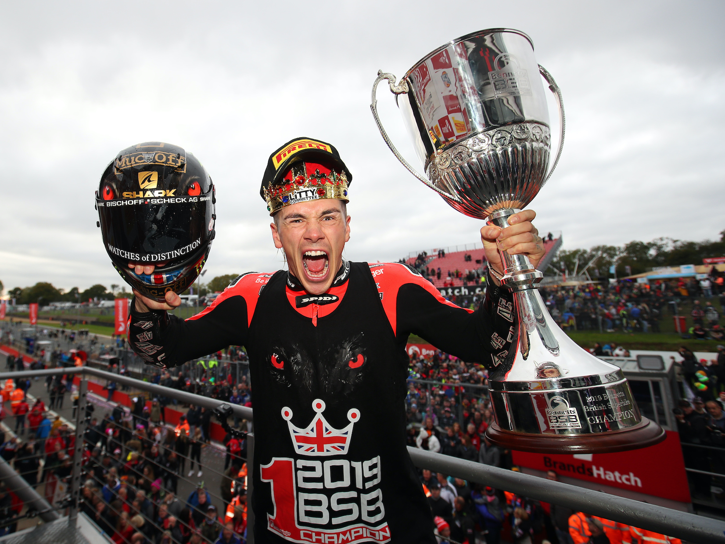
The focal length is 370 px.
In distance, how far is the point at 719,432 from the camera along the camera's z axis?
5.66m

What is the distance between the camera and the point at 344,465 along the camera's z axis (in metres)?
1.36

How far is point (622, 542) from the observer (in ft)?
12.1

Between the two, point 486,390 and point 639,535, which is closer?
point 639,535

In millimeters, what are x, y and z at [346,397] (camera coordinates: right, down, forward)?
(-62, 475, 1411)

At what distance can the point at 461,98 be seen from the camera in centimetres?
124

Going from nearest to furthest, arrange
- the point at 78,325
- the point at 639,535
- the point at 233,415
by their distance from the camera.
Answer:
the point at 233,415, the point at 639,535, the point at 78,325

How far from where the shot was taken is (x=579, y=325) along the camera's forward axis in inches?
713

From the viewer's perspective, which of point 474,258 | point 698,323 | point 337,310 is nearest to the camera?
point 337,310

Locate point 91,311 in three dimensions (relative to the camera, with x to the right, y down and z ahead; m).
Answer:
(-39.88, 5.90, 55.03)

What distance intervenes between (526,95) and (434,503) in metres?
5.47

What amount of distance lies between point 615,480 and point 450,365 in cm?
887

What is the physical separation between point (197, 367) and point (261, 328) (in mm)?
16774

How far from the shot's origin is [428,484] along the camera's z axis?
640 cm

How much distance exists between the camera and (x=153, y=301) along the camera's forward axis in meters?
1.43

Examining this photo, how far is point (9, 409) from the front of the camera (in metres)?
14.3

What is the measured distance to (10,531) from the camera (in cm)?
495

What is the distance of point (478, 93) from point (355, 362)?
1.04 meters

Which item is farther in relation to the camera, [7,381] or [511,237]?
[7,381]

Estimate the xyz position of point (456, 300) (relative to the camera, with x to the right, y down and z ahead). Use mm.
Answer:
(6067, 1814, 24010)

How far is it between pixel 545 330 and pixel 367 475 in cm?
81

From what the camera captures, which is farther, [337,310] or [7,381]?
[7,381]

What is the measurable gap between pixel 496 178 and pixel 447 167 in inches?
6.6
